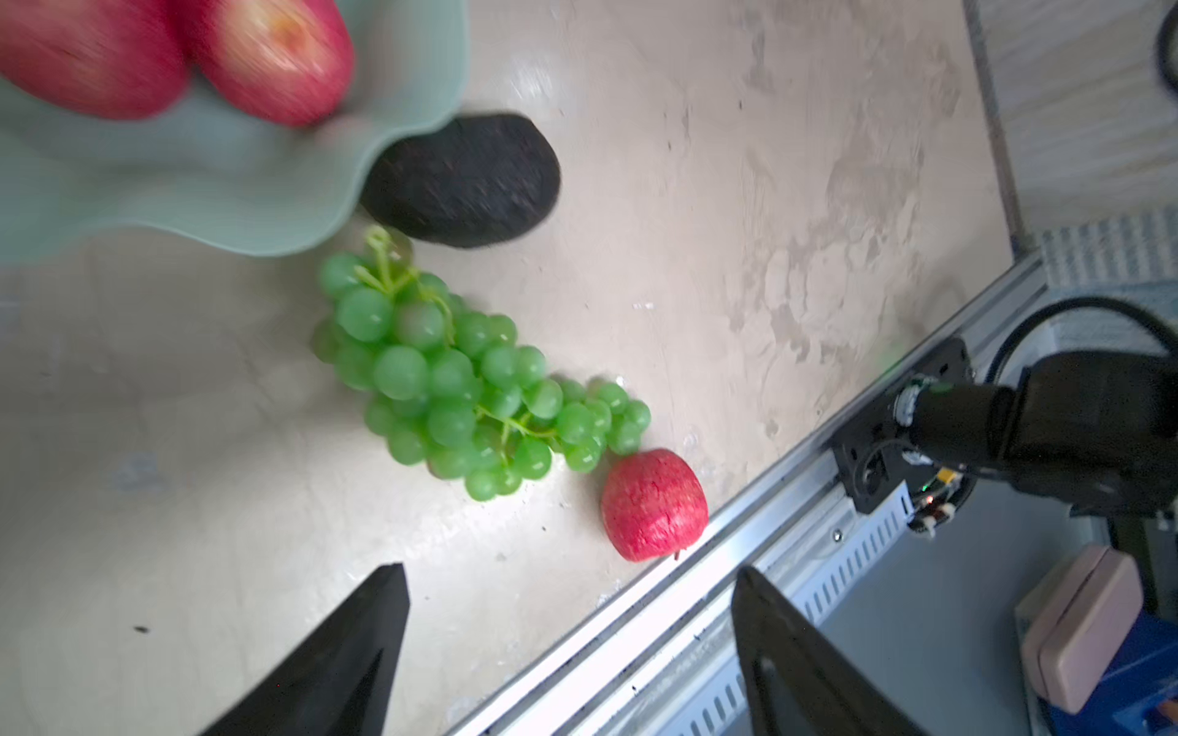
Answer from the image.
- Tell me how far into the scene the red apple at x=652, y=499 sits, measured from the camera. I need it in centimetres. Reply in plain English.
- Somewhere near 20.6 cm.
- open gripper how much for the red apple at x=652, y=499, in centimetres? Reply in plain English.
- Best guess: 5.4 cm.
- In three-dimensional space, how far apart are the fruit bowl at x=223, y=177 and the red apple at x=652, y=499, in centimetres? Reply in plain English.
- Roughly 22.8 cm in a straight line.
